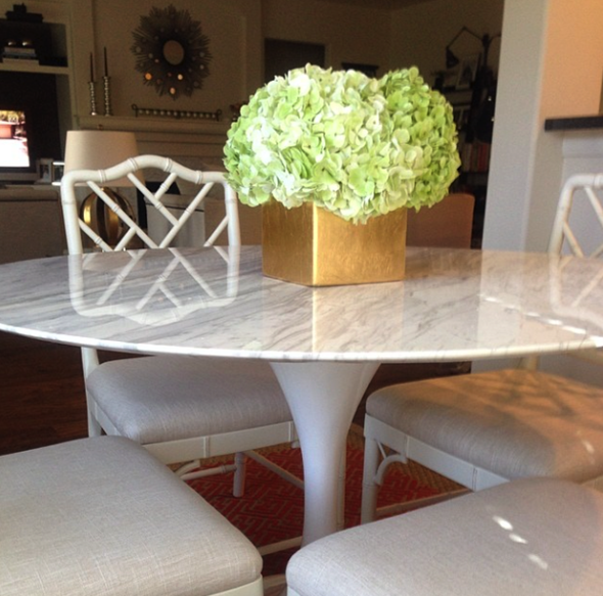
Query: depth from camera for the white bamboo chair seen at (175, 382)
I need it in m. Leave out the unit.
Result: 2.263
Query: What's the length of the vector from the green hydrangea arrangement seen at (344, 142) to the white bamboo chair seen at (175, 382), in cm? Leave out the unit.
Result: 75.2
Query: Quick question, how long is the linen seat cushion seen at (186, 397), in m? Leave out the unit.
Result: 0.409
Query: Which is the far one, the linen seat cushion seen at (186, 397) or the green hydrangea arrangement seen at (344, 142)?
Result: linen seat cushion
